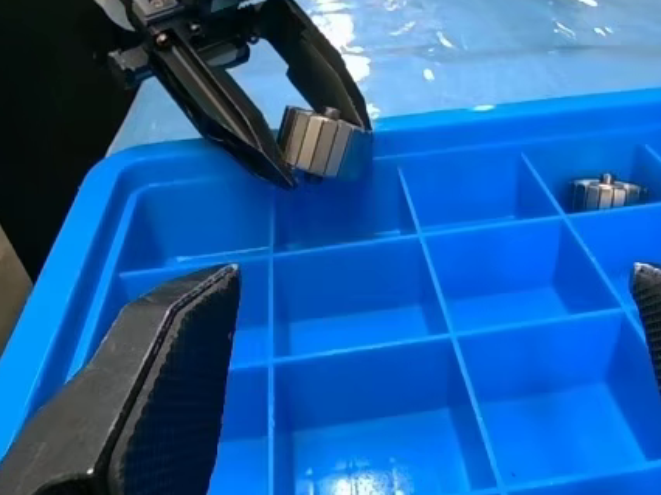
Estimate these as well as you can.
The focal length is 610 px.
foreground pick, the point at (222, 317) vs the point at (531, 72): The point at (222, 317).
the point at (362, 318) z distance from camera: 23.3 centimetres.
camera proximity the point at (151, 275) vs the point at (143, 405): The point at (143, 405).
